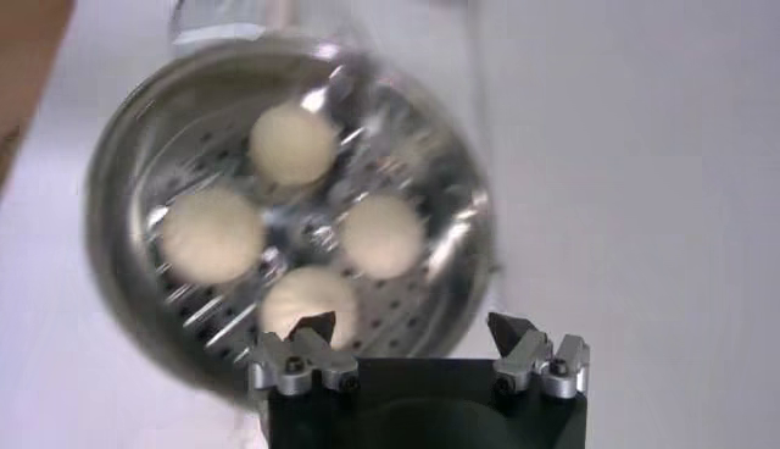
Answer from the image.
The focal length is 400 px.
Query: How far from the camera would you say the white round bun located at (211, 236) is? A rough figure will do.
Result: 29 cm.
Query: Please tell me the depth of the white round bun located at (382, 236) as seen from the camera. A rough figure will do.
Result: Roughly 34 cm from the viewpoint.
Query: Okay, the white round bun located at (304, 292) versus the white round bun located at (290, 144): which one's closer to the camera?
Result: The white round bun located at (304, 292), by the look of it.
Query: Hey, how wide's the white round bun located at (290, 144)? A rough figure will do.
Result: My estimate is 8 cm.
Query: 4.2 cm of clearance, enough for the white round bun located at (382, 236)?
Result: No.
